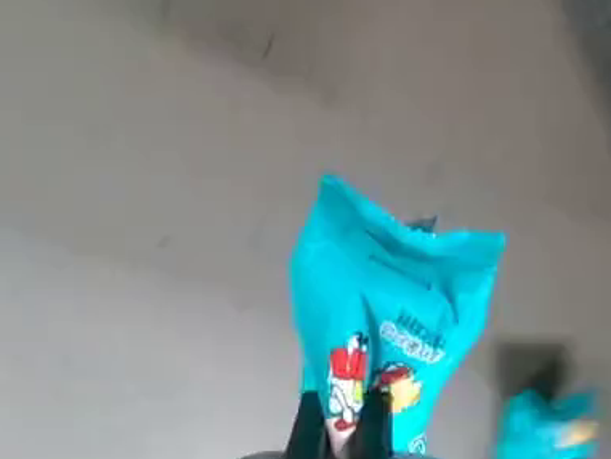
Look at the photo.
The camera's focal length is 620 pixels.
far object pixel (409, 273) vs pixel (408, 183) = pixel (408, 183)
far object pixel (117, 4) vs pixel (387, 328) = pixel (117, 4)
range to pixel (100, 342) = 13.1 inches
